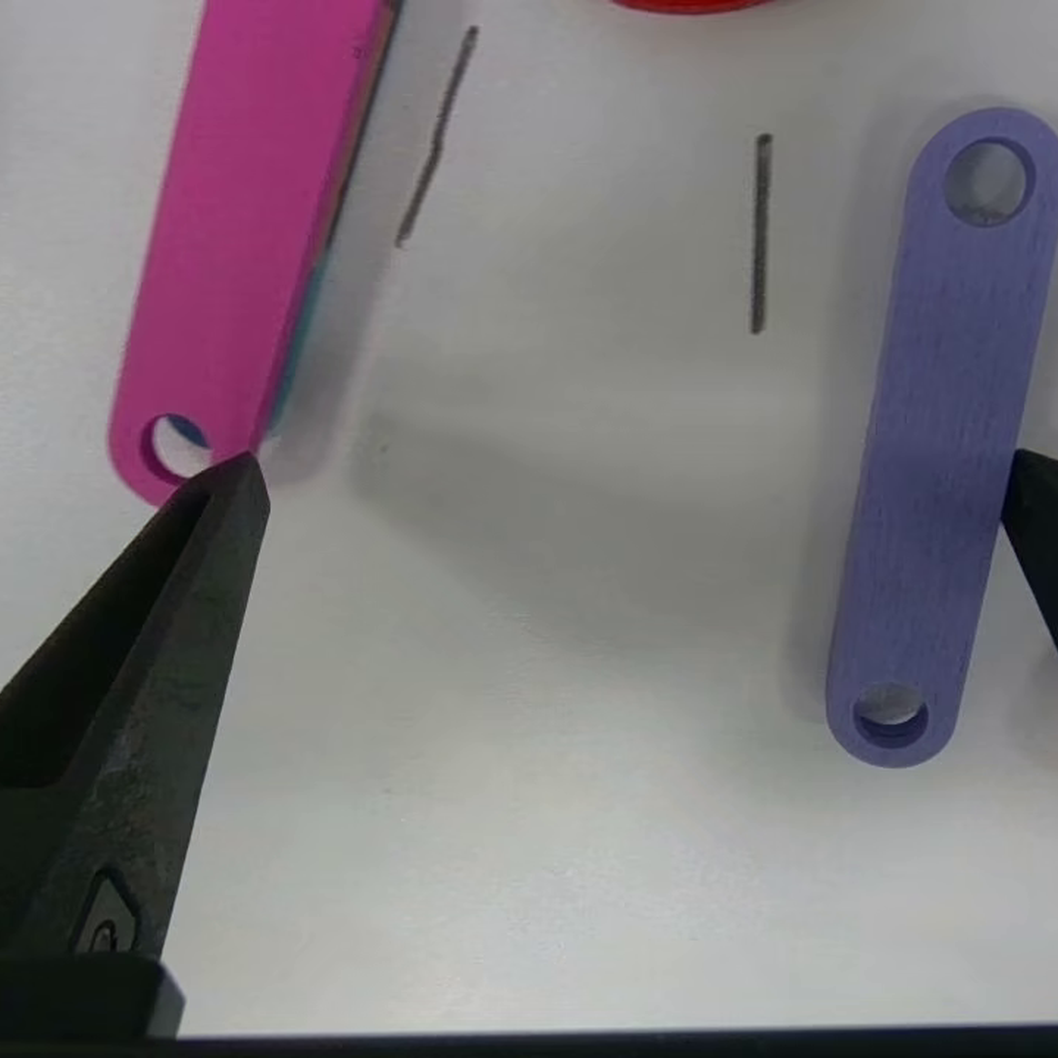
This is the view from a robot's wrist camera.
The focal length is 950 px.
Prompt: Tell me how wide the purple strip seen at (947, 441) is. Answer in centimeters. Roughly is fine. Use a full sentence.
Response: A gripper closing on the purple strip seen at (947, 441) needs an opening of about 2 cm.

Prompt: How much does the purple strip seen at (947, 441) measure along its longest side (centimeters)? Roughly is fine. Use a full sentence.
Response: In real life, the purple strip seen at (947, 441) is about 9 cm long.

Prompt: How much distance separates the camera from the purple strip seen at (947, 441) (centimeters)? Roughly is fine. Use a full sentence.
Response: From the lens, the purple strip seen at (947, 441) is about 12 cm away.

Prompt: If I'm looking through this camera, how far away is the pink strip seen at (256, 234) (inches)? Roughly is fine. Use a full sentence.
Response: Seen from the camera, the pink strip seen at (256, 234) lies at a depth of 5 in.

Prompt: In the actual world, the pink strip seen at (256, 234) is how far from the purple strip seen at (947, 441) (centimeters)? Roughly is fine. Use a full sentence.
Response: distance from the pink strip seen at (256, 234) to the purple strip seen at (947, 441) is roughly 9 cm

